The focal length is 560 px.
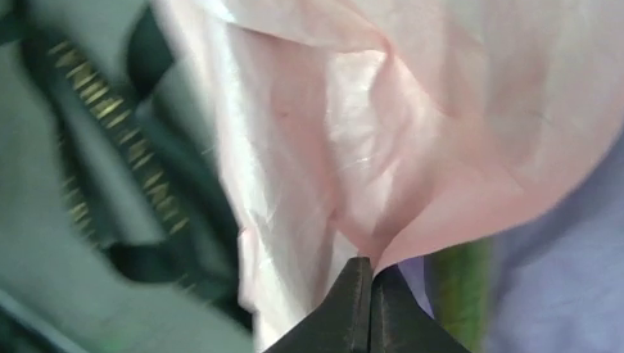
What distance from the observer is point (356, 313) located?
0.10 meters

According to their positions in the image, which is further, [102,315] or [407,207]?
[102,315]

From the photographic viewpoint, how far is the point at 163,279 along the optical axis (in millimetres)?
320

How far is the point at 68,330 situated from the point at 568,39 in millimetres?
367

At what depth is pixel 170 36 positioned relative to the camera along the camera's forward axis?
0.871ft

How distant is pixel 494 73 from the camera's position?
15.6cm

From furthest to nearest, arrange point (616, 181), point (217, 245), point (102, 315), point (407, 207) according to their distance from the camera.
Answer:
point (102, 315), point (217, 245), point (616, 181), point (407, 207)

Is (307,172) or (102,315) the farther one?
(102,315)

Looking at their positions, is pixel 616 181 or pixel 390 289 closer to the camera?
pixel 390 289

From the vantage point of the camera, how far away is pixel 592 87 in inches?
6.19

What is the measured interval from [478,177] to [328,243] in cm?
4.6

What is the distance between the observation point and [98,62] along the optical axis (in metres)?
0.30

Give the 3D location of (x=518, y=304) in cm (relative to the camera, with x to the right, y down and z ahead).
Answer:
(8.1, 5.0, 20.7)

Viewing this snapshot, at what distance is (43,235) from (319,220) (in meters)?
0.28

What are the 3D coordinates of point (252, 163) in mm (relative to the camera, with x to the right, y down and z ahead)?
(-16, -3, 154)

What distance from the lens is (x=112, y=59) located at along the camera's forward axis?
0.965 ft

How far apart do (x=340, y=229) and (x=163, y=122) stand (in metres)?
0.15

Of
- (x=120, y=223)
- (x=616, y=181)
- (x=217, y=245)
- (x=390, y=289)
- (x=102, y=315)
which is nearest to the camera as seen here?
(x=390, y=289)

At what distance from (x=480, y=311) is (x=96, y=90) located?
22.1 cm

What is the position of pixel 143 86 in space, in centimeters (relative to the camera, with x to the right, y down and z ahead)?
(-8.1, -4.3, 28.4)

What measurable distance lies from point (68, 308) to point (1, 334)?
0.07 m

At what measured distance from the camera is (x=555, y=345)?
0.674 feet

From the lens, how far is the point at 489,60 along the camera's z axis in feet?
0.51
